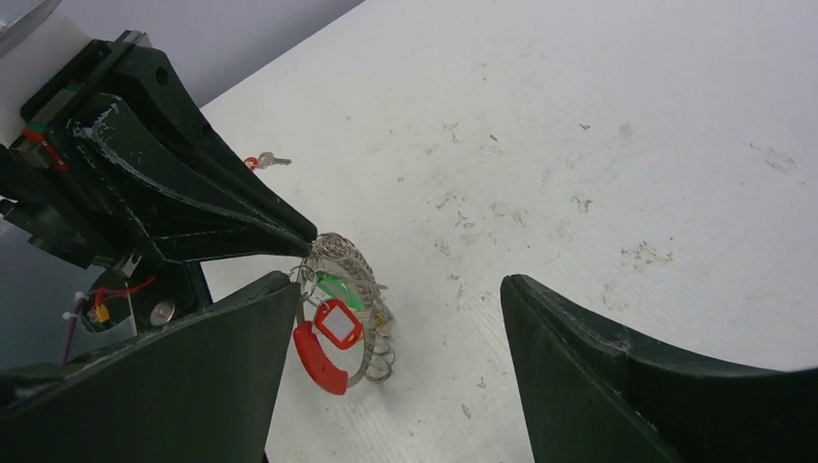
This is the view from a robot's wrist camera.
Does the silver key @ (x=268, y=159) fail to be nearer the camera than the green tag @ (x=331, y=285)?
Yes.
In OpenGL-style texture coordinates with v = 0 at the bottom of the image, which has the smaller v, the silver key @ (x=268, y=159) or the green tag @ (x=331, y=285)?
The green tag.
A robot reported the silver key @ (x=268, y=159) as the less distant object compared with the green tag @ (x=331, y=285). Was that report accurate?
No.
Turning the photo upside down by spinning it 180 degrees, on which side would the silver key @ (x=268, y=159) appear, right or left?
Right.
A hand reaching in from which edge of the photo is more likely to knock the silver key @ (x=268, y=159), right or left?
Left.
